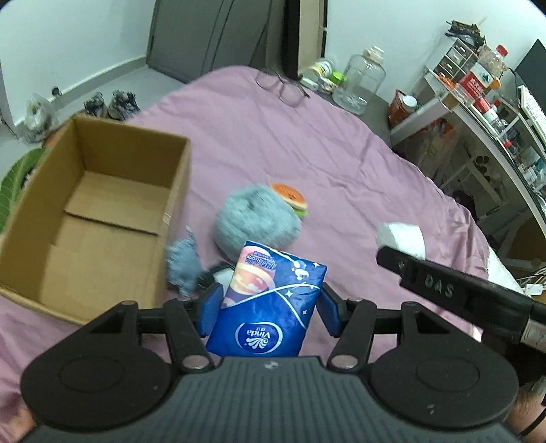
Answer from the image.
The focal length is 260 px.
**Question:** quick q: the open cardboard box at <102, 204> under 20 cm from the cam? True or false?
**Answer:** false

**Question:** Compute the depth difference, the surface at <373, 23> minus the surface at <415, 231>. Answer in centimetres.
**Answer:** 50.1 cm

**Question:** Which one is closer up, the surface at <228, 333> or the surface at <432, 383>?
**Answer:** the surface at <432, 383>

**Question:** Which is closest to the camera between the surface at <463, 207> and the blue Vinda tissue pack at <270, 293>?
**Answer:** the blue Vinda tissue pack at <270, 293>

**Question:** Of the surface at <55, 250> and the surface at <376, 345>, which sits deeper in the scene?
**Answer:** the surface at <376, 345>

